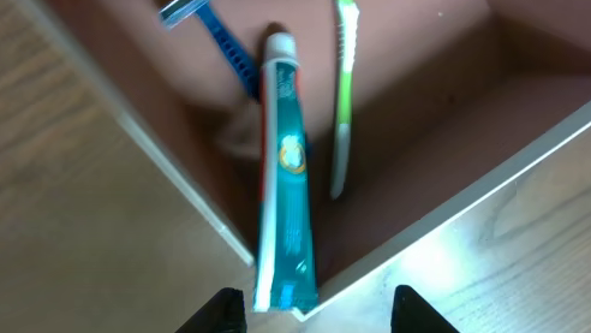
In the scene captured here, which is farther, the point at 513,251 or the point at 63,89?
the point at 513,251

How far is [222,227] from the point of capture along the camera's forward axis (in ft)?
0.543

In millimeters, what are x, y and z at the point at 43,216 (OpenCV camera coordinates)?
(-158, 32, 248)

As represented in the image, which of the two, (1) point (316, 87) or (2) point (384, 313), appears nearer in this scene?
(1) point (316, 87)

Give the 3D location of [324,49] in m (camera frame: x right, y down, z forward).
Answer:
(0.018, -0.070, 0.234)

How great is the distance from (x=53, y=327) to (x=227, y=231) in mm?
190

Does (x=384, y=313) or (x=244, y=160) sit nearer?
(x=244, y=160)

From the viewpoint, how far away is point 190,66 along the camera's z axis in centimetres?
23.0

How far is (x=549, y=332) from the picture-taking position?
1.032 feet

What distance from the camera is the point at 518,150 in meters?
0.178

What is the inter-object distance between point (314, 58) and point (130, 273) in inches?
7.31

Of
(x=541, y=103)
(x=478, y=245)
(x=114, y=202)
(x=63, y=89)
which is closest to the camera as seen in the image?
(x=541, y=103)

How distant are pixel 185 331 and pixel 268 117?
13.6 centimetres

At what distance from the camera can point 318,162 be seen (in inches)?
9.97

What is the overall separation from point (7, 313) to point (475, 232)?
32.8 centimetres

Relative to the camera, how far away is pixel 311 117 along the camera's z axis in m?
0.245

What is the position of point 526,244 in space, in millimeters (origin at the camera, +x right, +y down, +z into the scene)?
(175, 59, 289)

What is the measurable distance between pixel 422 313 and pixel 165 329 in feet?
0.821

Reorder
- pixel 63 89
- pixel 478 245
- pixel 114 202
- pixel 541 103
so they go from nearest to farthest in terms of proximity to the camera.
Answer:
pixel 541 103
pixel 63 89
pixel 114 202
pixel 478 245

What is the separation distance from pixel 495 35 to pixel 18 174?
30.6 centimetres

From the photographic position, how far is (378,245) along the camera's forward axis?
0.187m

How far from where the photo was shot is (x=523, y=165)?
17.0 centimetres

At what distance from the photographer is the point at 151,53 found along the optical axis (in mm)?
225
